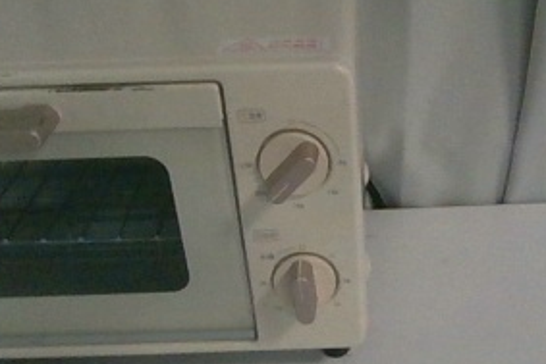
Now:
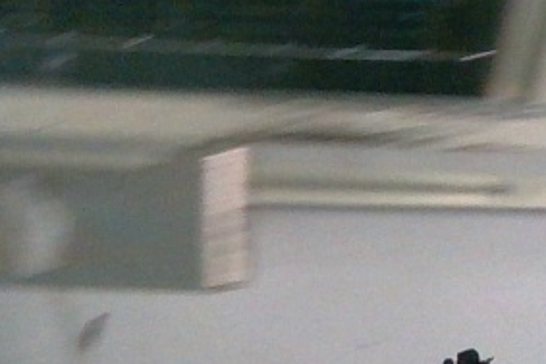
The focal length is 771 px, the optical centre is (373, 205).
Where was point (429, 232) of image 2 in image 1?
out of view
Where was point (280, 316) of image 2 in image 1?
out of view
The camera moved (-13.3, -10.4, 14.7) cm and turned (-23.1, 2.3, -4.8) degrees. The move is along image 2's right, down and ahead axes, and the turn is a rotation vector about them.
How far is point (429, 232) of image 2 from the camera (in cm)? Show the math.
In image 1: out of view, so can't triangulate
Depth by eye ≈ 31.1 cm
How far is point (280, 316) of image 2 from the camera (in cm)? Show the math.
In image 1: out of view, so can't triangulate
Depth by eye ≈ 28.5 cm
